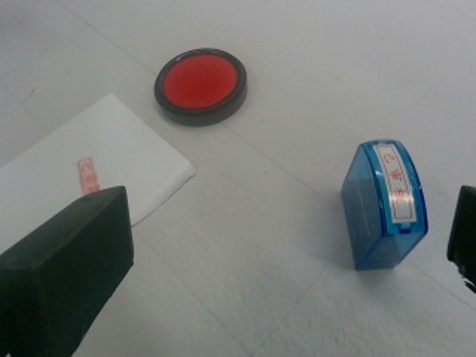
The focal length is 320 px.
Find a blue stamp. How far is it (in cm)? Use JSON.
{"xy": [387, 203], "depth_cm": 13.2}
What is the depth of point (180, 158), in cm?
22.0
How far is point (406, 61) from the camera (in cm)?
24.9
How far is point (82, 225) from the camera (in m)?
0.070
